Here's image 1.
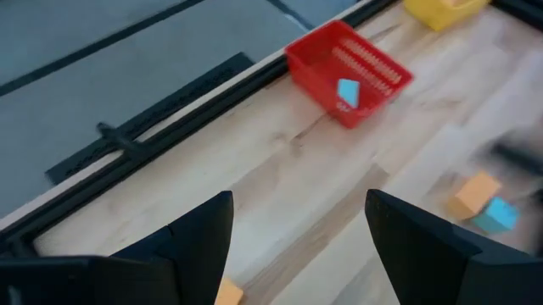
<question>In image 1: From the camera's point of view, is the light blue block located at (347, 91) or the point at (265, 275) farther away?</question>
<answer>The light blue block located at (347, 91).</answer>
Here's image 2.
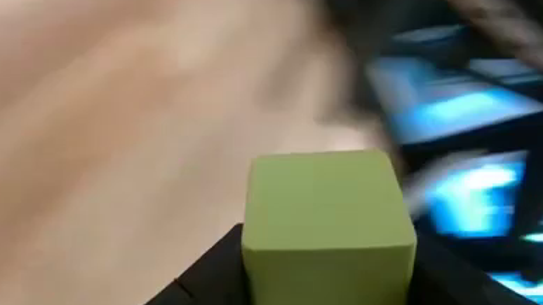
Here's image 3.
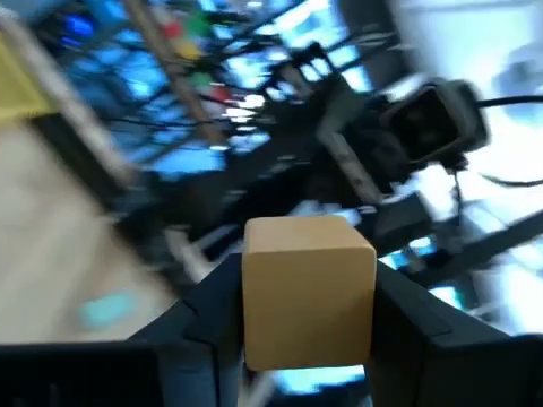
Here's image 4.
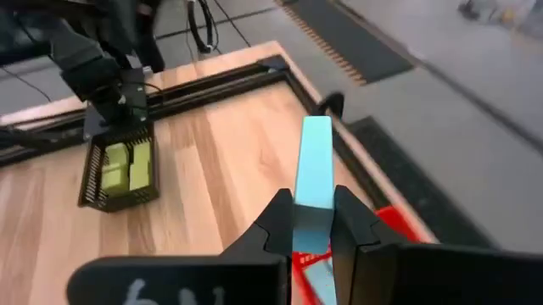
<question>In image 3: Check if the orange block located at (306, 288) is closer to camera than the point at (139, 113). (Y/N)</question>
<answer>Y.</answer>
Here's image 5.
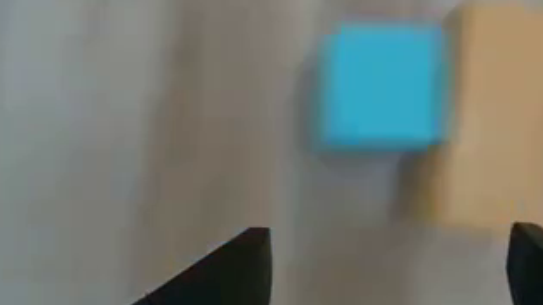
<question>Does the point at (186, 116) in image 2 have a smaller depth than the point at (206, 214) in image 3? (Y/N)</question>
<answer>Y.</answer>
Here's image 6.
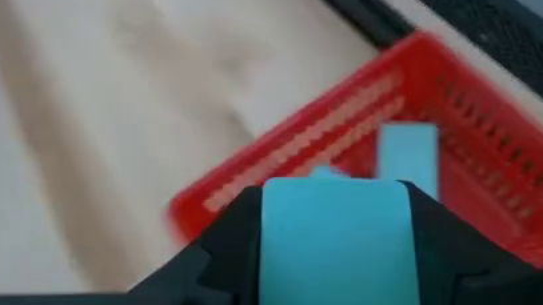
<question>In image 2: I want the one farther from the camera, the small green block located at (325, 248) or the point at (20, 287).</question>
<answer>The point at (20, 287).</answer>
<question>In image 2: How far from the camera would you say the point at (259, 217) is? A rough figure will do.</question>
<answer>8 cm.</answer>
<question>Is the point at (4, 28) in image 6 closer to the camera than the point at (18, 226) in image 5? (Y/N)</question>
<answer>N.</answer>
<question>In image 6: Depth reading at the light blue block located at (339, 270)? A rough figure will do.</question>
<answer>8 cm.</answer>
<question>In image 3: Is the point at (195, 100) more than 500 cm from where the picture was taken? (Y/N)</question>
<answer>N.</answer>
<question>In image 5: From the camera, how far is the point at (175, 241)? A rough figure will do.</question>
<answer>16 cm.</answer>
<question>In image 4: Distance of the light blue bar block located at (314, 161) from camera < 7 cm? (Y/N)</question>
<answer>N.</answer>
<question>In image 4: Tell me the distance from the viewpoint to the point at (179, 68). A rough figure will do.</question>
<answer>69 cm.</answer>
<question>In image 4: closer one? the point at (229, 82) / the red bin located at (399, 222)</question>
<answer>The red bin located at (399, 222).</answer>
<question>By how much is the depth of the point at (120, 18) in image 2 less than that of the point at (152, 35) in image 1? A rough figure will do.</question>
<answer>138 cm.</answer>
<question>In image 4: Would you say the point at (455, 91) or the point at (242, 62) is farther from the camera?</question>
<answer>The point at (455, 91).</answer>
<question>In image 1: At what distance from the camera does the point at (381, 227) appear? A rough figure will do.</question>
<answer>9 cm.</answer>
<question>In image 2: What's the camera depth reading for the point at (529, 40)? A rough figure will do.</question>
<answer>18 cm.</answer>
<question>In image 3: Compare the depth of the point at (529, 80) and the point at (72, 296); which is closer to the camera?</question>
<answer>The point at (72, 296).</answer>
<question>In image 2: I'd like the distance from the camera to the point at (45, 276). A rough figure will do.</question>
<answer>20 cm.</answer>
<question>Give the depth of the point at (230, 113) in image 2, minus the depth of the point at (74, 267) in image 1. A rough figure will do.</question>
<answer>33 cm.</answer>
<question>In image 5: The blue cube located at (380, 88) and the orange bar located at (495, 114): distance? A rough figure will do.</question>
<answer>3 cm.</answer>
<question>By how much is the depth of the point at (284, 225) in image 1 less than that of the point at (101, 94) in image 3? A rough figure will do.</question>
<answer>208 cm.</answer>
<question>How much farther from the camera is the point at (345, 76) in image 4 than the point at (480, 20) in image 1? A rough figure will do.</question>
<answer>153 cm.</answer>
